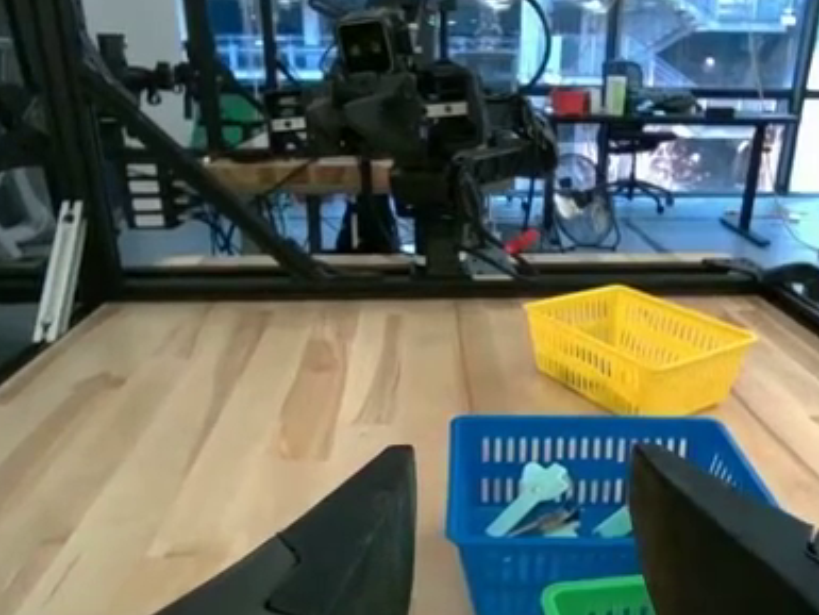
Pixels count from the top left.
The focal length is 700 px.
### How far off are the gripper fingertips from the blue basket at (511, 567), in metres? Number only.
0.207

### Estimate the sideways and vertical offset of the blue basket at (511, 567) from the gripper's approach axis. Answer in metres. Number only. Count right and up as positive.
[0.005, -0.134]

